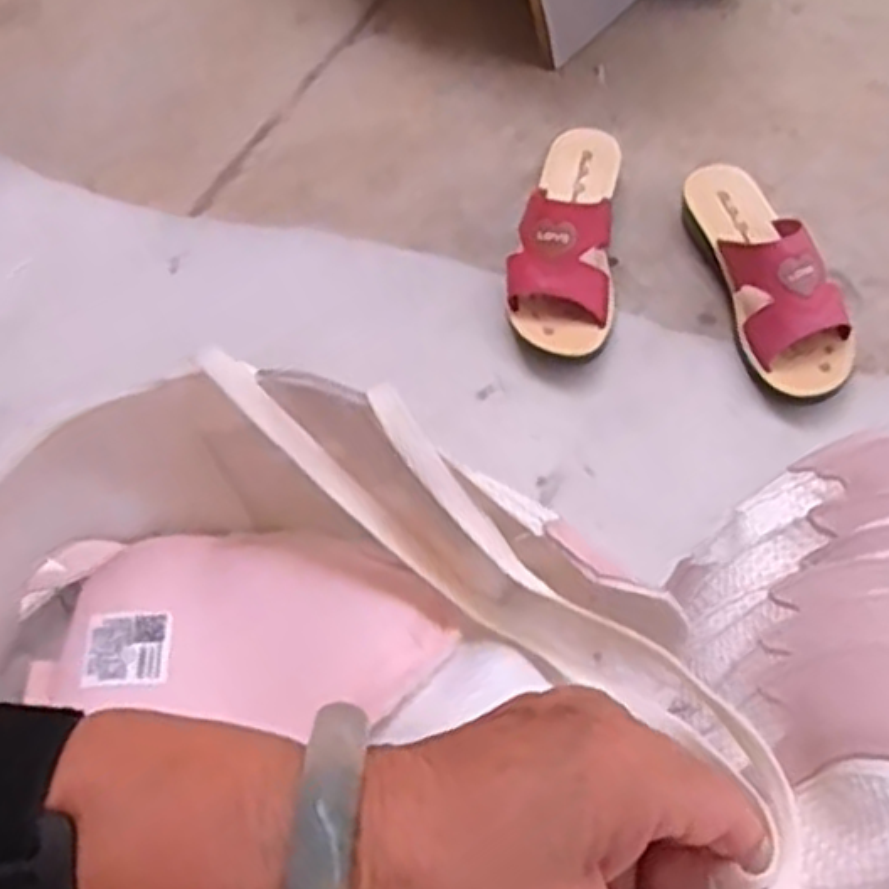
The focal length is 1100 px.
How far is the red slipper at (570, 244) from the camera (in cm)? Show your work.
Opposite edges: (573, 128), (563, 359)
Actual size across the view ≈ 19.3 cm
Size in the image = sqrt((573 - 563)^2 + (359 - 128)^2) = 231 px
Distance from the camera = focal length * actual size / size in the image = 1100 * 19.3 / 231 = 91.9 cm
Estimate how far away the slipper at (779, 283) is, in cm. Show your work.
Opposite edges: (723, 163), (824, 399)
Actual size across the view ≈ 20.5 cm
Size in the image = sqrt((824 - 723)^2 + (399 - 163)^2) = 257 px
Distance from the camera = focal length * actual size / size in the image = 1100 * 20.5 / 257 = 87.7 cm
